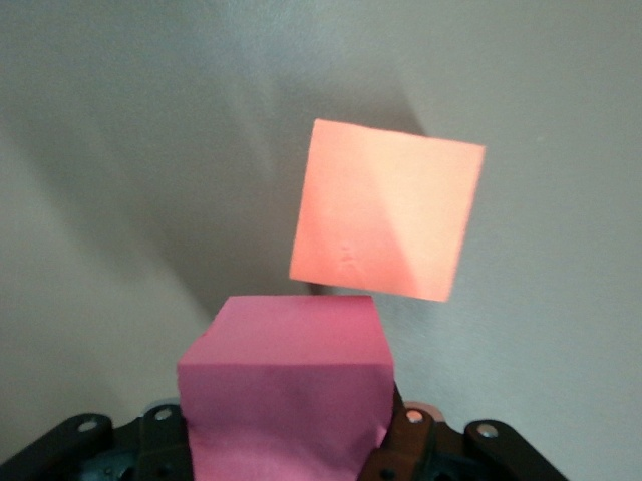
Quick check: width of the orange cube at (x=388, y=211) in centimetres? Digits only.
6.1
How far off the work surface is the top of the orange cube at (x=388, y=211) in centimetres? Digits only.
6.0
